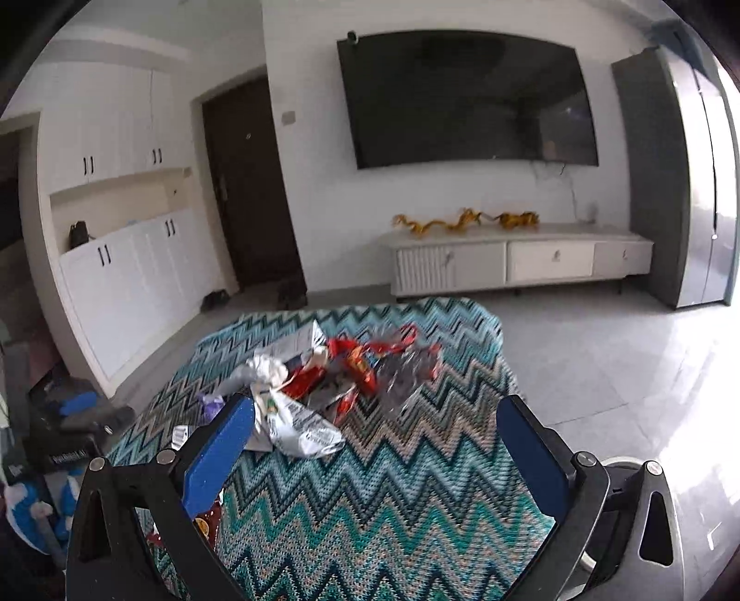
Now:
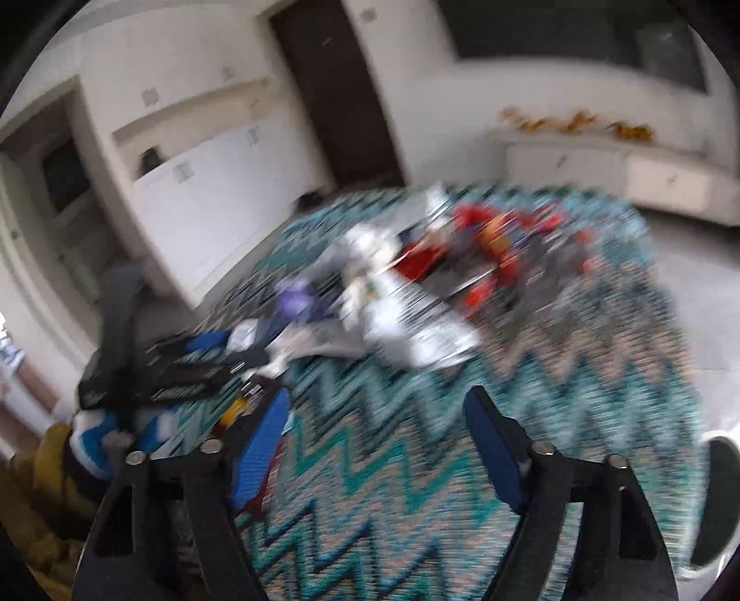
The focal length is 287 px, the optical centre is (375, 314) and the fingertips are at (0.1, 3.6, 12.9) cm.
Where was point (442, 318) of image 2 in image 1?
[320, 423]
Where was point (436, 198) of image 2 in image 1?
[319, 329]
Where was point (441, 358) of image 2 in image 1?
[322, 449]
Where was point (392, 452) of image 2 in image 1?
[295, 511]
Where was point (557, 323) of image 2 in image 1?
[408, 416]
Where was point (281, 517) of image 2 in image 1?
[228, 561]
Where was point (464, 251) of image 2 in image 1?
[338, 371]
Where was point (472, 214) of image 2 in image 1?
[342, 344]
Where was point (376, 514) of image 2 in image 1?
[291, 550]
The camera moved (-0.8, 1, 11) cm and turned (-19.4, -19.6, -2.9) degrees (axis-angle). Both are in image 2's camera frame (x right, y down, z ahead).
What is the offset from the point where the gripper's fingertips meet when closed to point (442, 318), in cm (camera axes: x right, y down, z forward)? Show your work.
In image 1: (320, 423)
Lens distortion: too large to triangulate
Estimated depth ≈ 22.2 cm
Right of the camera = (x − centre x) × depth ÷ focal length = (442 − 375) × 22.2 ÷ 287 = 5.2 cm
Down from the camera = (y − centre y) × depth ÷ focal length = (318 − 314) × 22.2 ÷ 287 = 0.3 cm
From the fingertips = (right, down, depth) − fingertips = (5.2, 0.3, 22.2) − (0.1, 3.6, 12.9) = (5.1, -3.3, 9.3) cm
Between the fingers? no
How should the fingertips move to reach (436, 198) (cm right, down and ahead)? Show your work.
In image 1: (319, 329)
Lens distortion: too large to triangulate
Estimated depth ≈ 29.2 cm
Right of the camera ≈ 6.7 cm
Down from the camera ≈ -12.8 cm
From the fingertips = (right, down, depth) − fingertips = (6.7, -12.8, 29.2) − (0.1, 3.6, 12.9) = (6.6, -16.4, 16.3) cm
Between the fingers? no
